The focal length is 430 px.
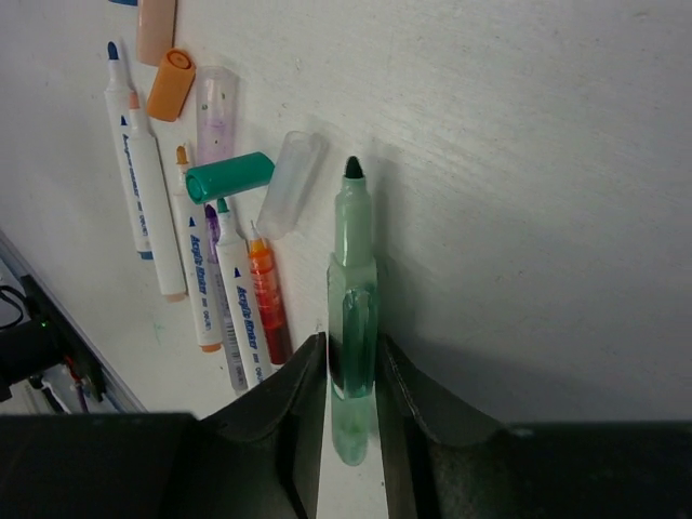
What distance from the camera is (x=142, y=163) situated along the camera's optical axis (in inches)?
8.15

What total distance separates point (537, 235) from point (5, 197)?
0.601 metres

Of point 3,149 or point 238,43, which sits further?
point 3,149

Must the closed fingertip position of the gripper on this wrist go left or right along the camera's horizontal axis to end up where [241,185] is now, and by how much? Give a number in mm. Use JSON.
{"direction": "left", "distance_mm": 38}

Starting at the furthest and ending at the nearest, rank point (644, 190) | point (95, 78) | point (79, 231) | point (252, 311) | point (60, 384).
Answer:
point (60, 384)
point (79, 231)
point (95, 78)
point (252, 311)
point (644, 190)

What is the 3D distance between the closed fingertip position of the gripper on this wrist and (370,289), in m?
0.024

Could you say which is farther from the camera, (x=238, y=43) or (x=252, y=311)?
(x=252, y=311)

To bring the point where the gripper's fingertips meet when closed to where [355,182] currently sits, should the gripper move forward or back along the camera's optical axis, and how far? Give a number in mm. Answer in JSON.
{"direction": "back", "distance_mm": 29}

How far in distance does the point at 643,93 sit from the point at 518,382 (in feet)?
0.254

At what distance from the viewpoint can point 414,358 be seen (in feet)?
0.471

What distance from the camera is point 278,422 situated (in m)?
0.070

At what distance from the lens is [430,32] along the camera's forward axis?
0.324ft

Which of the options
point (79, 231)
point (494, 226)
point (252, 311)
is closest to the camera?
point (494, 226)

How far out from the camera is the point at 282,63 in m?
0.133

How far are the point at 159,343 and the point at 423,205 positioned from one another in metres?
0.269

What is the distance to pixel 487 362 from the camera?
124 millimetres

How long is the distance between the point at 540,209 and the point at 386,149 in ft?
0.147

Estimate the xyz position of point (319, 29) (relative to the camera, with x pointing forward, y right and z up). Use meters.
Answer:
(0.119, -0.010, 0.067)

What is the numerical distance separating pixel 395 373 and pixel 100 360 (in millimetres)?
475

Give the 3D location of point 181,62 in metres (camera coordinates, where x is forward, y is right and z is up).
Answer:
(0.161, -0.066, 0.078)

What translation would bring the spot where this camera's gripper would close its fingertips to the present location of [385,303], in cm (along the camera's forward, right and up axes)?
(-0.7, 1.2, 0.6)

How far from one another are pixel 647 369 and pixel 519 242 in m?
0.040

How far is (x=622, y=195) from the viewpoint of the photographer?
0.282ft

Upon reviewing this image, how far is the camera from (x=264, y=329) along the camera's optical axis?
18.8 cm

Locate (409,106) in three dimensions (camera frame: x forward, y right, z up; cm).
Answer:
(11.0, 1.4, 4.1)

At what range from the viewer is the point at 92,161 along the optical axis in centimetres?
26.9
